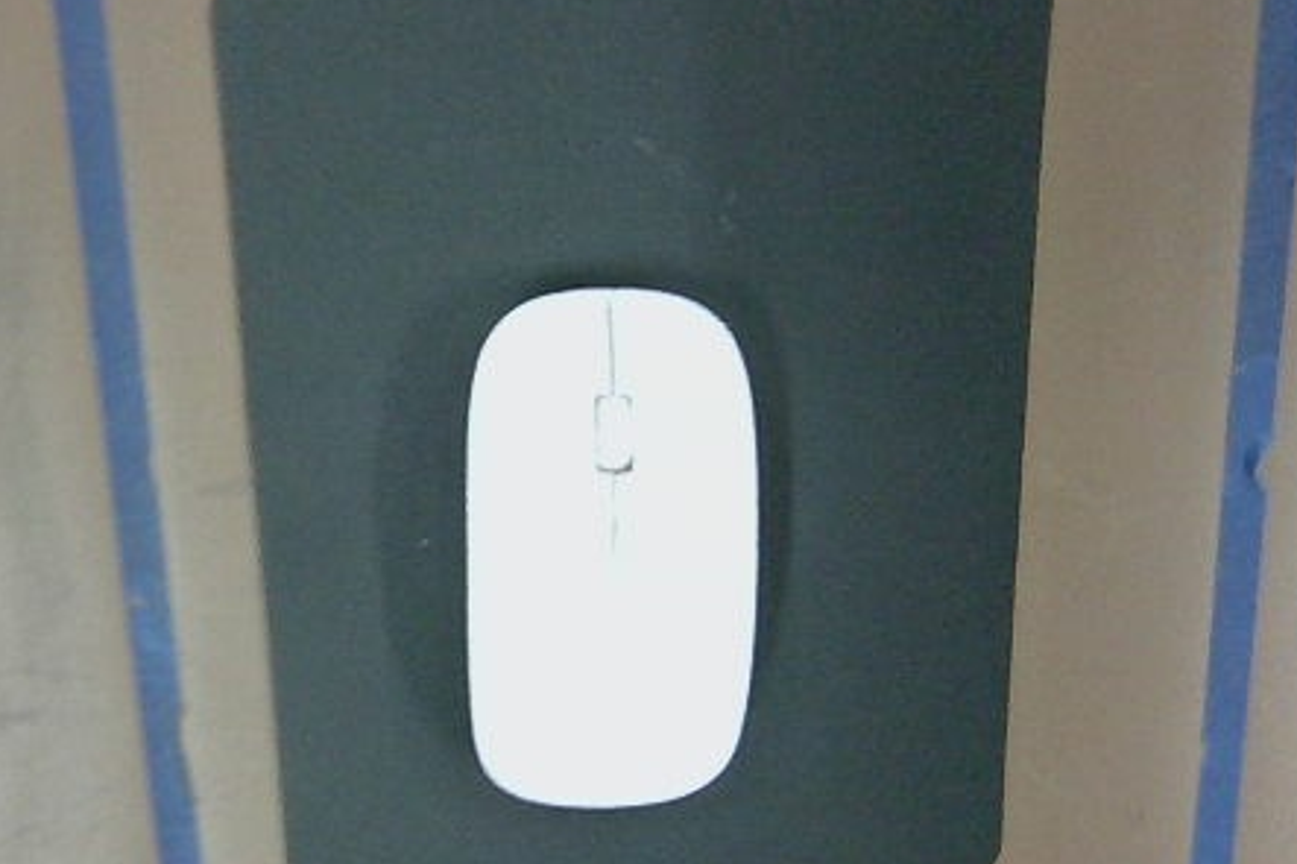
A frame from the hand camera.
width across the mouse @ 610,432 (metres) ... 0.058
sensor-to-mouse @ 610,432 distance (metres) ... 0.265
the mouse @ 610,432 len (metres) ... 0.109
